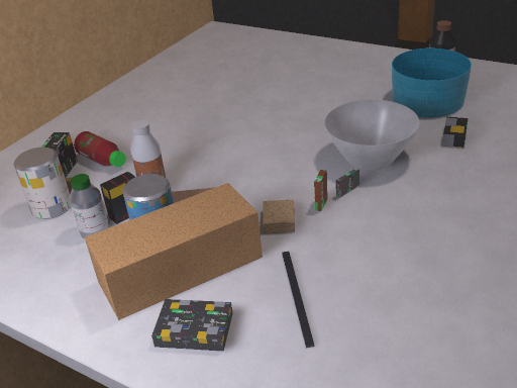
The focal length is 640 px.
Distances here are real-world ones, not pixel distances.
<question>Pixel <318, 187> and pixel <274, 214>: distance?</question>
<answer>Approximately 9 cm</answer>
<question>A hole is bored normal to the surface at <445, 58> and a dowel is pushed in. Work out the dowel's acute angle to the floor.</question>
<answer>Approximately 3°</answer>
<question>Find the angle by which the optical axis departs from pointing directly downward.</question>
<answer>Approximately 55°</answer>
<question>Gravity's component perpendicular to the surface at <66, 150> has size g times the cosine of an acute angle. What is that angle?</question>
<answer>Approximately 90°</answer>
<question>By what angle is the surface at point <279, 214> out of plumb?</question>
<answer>Approximately 90°</answer>
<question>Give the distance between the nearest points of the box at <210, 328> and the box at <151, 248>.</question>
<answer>Approximately 2 cm</answer>
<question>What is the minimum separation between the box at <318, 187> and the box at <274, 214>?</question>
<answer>Approximately 4 cm</answer>
